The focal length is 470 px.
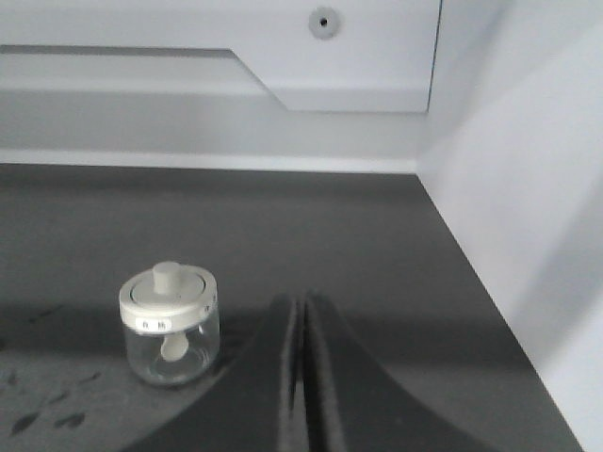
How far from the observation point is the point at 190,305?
381mm

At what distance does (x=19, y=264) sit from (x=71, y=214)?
0.161m

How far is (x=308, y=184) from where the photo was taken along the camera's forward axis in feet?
2.805

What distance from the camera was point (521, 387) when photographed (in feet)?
1.304

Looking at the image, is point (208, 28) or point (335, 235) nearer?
point (335, 235)

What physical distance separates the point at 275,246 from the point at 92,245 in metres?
0.244

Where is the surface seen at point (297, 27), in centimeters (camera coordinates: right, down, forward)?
(-1.3, -32.7, 83.7)

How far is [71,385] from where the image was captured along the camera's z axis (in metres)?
0.386

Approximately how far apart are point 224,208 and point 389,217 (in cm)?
26.1

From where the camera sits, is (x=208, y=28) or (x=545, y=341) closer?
(x=545, y=341)

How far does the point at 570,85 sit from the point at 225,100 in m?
0.630

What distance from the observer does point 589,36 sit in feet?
1.290

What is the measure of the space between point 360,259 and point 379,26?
46.0cm

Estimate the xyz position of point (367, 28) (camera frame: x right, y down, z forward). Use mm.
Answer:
(113, -325, 836)

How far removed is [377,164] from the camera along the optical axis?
948 mm

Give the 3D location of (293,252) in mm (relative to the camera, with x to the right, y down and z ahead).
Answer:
(-14, 56, 613)

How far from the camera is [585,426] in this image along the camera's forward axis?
0.351m

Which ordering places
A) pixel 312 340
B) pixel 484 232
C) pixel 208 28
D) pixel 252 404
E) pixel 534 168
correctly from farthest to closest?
1. pixel 208 28
2. pixel 484 232
3. pixel 534 168
4. pixel 312 340
5. pixel 252 404

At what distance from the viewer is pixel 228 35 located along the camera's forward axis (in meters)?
0.843

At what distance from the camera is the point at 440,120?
0.801 meters

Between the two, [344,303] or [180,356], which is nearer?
[180,356]

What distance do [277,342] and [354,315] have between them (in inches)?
16.21

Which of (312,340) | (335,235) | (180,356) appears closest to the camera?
(312,340)
